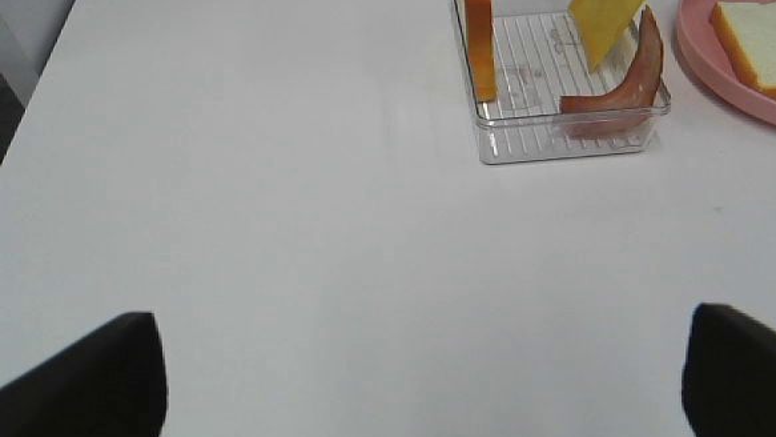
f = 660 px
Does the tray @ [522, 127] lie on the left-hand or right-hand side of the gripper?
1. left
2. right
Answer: 2
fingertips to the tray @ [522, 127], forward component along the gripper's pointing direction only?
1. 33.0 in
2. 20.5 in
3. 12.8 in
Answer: 3
